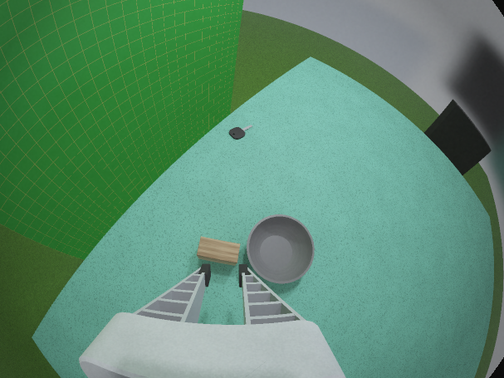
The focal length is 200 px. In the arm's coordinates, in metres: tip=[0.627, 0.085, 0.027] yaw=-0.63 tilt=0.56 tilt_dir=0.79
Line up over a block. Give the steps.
Block: at (218, 251)
Going straight down, the gripper lands at: (221, 276)
Error right in the image ≈ -0.003 m
Error up in the image ≈ 0.028 m
Image right, in the arm's axes = (cos(yaw), sin(yaw)) = (cos(-0.63), sin(-0.63)) = (0.808, -0.589)
Image up, in the arm's axes = (-sin(yaw), cos(yaw)) = (0.589, 0.808)
Move = error right * image right + error up * image up = -0.003 * (0.808, -0.589) + 0.028 * (0.589, 0.808) = (0.014, 0.024) m
New position = tip + move = (0.627, 0.085) + (0.014, 0.024) = (0.641, 0.109) m
Length of the move = sqrt(0.014^2 + 0.024^2) = 0.028 m
Lined up to begin with (within 0.02 m)? 0.028 >= 0.02, so no
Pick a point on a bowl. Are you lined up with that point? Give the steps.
Bowl: at (280, 248)
Going straight down, the gripper lands at: (221, 276)
Error right in the image ≈ 0.083 m
Error up in the image ≈ 0.037 m
Image right, in the arm's axes = (cos(yaw), sin(yaw)) = (cos(-0.63), sin(-0.63)) = (0.808, -0.589)
Image up, in the arm's axes = (-sin(yaw), cos(yaw)) = (0.589, 0.808)
Move = error right * image right + error up * image up = 0.083 * (0.808, -0.589) + 0.037 * (0.589, 0.808) = (0.089, -0.019) m
New position = tip + move = (0.627, 0.085) + (0.089, -0.019) = (0.716, 0.066) m
Length of the move = sqrt(0.089^2 + (-0.019)^2) = 0.091 m
Lined up (within 0.02 m)? 0.091 >= 0.02, so no
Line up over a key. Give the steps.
Key: at (238, 132)
Going straight down, the gripper lands at: (221, 276)
Error right in the image ≈ 0.026 m
Error up in the image ≈ 0.253 m
Image right, in the arm's axes = (cos(yaw), sin(yaw)) = (cos(-0.63), sin(-0.63)) = (0.808, -0.589)
Image up, in the arm's axes = (-sin(yaw), cos(yaw)) = (0.589, 0.808)
Move = error right * image right + error up * image up = 0.026 * (0.808, -0.589) + 0.253 * (0.589, 0.808) = (0.170, 0.189) m
New position = tip + move = (0.627, 0.085) + (0.170, 0.189) = (0.797, 0.274) m
Length of the move = sqrt(0.170^2 + 0.189^2) = 0.254 m
Lined up to begin with (within 0.02 m)? 0.254 >= 0.02, so no
